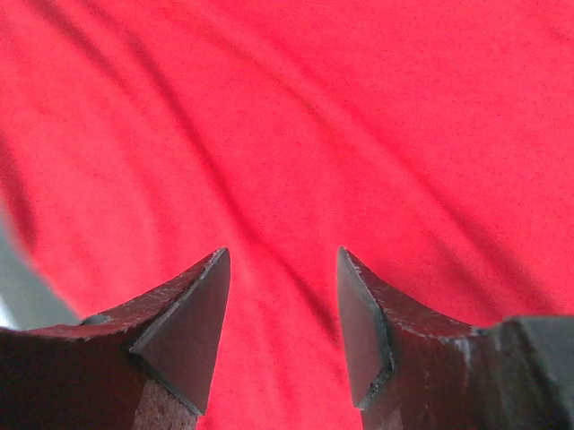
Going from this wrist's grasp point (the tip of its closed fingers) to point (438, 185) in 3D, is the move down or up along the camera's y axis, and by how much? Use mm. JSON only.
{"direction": "up", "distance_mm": 34}

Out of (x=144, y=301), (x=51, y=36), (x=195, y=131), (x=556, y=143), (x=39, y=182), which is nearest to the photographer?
(x=144, y=301)

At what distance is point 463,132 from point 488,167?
0.079 ft

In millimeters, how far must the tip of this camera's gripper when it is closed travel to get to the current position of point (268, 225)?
94

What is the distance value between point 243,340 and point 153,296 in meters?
0.196

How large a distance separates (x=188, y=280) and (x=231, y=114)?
15.3 cm

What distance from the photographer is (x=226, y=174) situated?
0.800 feet

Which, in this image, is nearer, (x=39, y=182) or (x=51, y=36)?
(x=51, y=36)

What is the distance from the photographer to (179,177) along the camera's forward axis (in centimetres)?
26.0

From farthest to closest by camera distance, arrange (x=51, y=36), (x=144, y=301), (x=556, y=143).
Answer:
(x=51, y=36), (x=556, y=143), (x=144, y=301)

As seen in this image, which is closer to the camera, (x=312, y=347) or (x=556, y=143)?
(x=556, y=143)

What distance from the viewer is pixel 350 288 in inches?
4.31

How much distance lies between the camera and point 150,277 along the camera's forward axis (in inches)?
11.65

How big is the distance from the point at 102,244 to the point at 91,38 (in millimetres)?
164

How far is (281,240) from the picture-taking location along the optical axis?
24.2 centimetres

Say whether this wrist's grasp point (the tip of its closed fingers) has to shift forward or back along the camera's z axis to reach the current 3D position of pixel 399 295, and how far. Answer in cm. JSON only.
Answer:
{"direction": "back", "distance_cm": 5.5}

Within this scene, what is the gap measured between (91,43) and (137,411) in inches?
10.89

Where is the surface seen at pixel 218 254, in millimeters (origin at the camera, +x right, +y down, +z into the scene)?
(-29, 16, 135)

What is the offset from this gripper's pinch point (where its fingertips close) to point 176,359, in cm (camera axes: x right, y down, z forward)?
(-2.3, 1.7, -6.5)

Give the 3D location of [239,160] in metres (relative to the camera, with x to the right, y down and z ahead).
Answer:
(-0.037, -0.035, 0.239)

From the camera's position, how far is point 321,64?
20.4 cm

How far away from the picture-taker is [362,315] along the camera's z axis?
90 mm

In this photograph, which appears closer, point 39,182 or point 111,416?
point 111,416

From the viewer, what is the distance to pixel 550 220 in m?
0.188

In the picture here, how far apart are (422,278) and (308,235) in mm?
77

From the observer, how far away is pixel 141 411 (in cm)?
7.0

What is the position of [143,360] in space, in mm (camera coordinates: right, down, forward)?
(-29, 28, 67)
